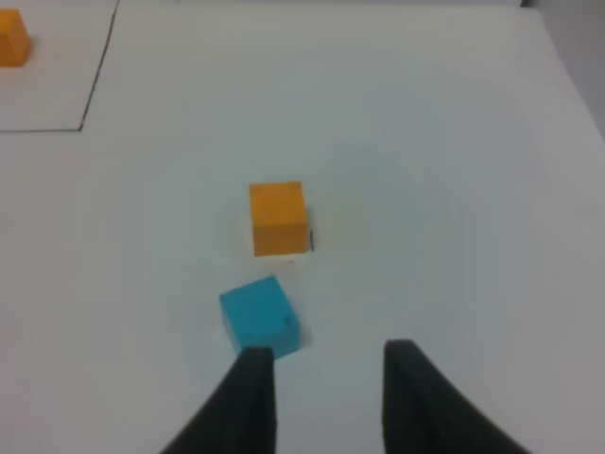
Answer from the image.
From the jaws, how far left or right is the sky-blue cube at (259, 314)?
2.5 centimeters to the left
Approach-axis distance from fingertips to the sky-blue cube at (259, 314), please.
22.1 centimeters
14 centimeters forward along the gripper axis — would that still leave it short of the yellow cube at (280, 226)?
yes
lateral offset of the yellow cube at (280, 226) from the gripper fingers?
1.1 centimeters to the left
